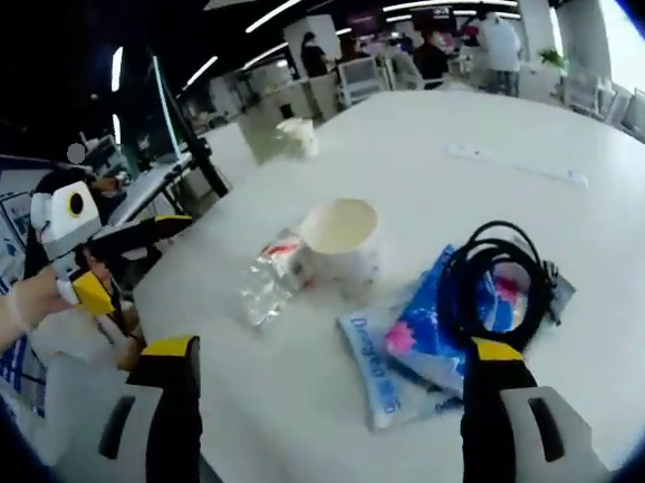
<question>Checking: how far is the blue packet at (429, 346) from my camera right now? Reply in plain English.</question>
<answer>I'd say 15.8 centimeters.</answer>
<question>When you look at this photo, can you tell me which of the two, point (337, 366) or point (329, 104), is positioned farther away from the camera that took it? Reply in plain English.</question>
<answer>Point (329, 104), I'd say.</answer>
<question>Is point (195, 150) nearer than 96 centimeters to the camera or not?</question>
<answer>yep</answer>
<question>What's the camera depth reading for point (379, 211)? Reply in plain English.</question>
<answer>Close to 32.4 centimeters.</answer>
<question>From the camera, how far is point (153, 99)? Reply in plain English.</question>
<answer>It's about 34.1 centimeters away.</answer>
